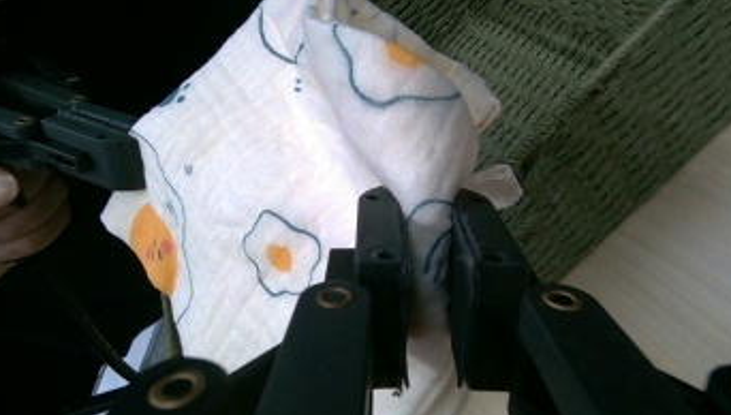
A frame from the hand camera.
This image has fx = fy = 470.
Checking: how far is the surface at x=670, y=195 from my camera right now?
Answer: about 28.1 cm
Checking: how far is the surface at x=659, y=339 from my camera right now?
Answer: about 25.2 cm
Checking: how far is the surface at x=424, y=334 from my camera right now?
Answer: about 9.7 cm
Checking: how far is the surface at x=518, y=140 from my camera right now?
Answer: about 35.8 cm
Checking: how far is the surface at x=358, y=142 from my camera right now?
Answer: about 11.2 cm
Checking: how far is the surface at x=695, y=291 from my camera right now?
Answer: about 25.2 cm
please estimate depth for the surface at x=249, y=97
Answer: about 16.3 cm
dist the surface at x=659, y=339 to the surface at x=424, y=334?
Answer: about 22.0 cm
